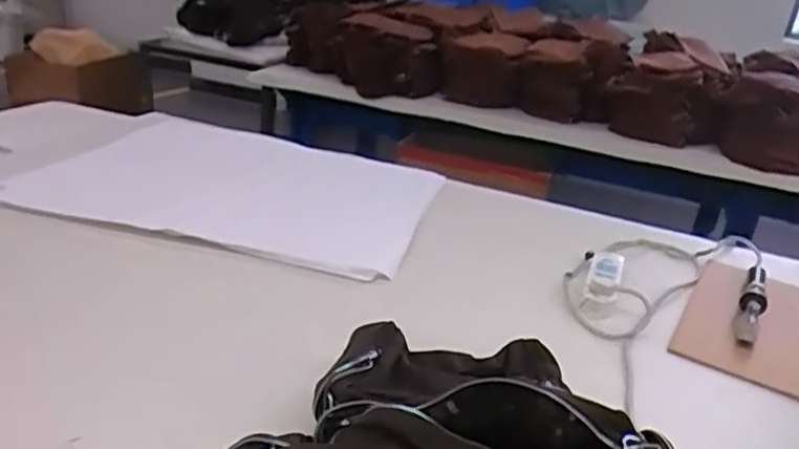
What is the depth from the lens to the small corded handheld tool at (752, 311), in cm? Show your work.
Edge pixels: (763, 268), (740, 344)
Physical size parallel to the image plane ≈ 12.7 cm
Size in the image = √((763 − 740)² + (344 − 268)²) = 79 px
Focal length ≈ 650 px
Depth = focal length × physical size / size in the image = 650 × 12.7 / 79 = 104.5 cm
